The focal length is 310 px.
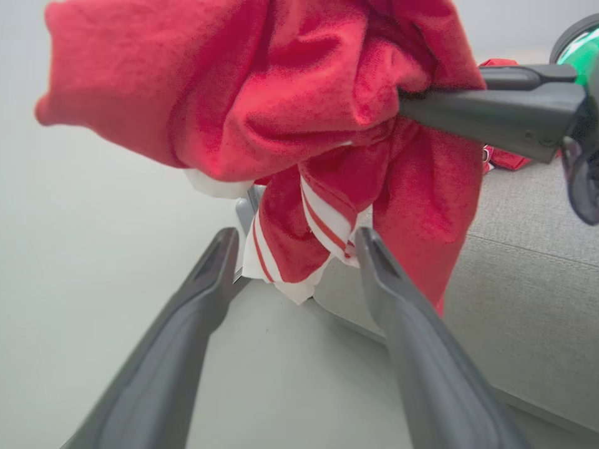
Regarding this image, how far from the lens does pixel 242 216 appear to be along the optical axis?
74.0 cm

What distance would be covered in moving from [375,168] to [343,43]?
5.8 cm

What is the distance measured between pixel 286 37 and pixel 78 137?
0.471 m

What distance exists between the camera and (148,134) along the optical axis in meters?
0.111

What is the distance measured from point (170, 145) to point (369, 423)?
56.6cm

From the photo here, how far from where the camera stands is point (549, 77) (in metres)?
0.116

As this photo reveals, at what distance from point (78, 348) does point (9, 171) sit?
0.300 metres

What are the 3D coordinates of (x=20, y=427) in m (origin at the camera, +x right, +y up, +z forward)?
(-0.431, -0.315, 0.456)

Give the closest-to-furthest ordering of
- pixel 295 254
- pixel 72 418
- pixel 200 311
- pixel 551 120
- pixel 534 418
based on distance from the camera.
pixel 200 311 → pixel 551 120 → pixel 295 254 → pixel 534 418 → pixel 72 418

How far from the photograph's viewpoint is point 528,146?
11.0cm

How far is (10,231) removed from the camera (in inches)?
15.74

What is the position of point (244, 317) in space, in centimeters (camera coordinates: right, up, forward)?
(-13.1, -22.5, 74.9)

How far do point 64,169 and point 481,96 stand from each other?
0.522 m

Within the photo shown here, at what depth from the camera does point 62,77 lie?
0.094m

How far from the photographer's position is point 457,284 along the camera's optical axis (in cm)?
35.8

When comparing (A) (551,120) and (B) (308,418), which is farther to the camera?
(B) (308,418)

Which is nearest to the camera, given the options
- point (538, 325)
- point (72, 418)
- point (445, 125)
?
point (445, 125)

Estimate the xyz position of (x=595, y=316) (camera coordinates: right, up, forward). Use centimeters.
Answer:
(28.5, -8.9, 27.6)

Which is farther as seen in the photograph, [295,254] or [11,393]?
[11,393]

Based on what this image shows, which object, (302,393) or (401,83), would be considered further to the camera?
(302,393)

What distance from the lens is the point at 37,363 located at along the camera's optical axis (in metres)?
0.459

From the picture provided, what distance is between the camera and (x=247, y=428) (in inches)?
21.42
